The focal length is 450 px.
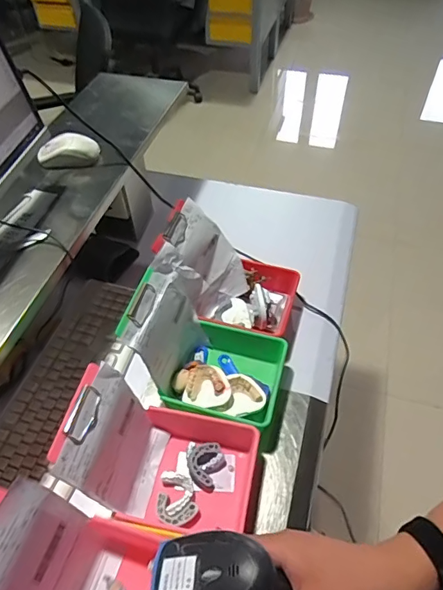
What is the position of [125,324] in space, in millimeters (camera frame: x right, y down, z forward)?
(-129, 39, 605)

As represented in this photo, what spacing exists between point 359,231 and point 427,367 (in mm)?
581

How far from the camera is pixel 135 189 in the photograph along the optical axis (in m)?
0.873

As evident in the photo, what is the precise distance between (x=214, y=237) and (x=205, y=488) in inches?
15.90

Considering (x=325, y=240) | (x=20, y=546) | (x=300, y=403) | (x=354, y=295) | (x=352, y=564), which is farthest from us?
(x=354, y=295)

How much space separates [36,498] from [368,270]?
1.449m

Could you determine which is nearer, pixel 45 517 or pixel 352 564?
pixel 352 564

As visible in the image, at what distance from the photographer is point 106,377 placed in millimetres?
568

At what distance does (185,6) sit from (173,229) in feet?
7.266

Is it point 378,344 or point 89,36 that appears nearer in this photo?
point 89,36

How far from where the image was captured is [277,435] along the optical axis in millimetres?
705

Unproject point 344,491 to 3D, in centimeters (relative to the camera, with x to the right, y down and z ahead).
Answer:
(37.2, 59.6, 136.4)

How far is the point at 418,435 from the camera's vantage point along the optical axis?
1.423 metres

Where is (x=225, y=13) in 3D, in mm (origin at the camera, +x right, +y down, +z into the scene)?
(19, -1525, 2441)

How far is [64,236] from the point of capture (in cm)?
65.2

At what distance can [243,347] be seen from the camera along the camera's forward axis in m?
0.758

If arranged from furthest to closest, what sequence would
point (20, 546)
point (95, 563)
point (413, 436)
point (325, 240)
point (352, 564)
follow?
point (413, 436) → point (325, 240) → point (95, 563) → point (20, 546) → point (352, 564)

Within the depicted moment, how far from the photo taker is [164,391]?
2.232ft

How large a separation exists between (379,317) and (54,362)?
1285mm

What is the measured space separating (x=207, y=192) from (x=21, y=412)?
666 millimetres

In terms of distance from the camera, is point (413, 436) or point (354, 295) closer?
point (413, 436)

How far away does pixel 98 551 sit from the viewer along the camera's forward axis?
0.504 meters

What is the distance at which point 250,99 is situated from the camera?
263.5 centimetres
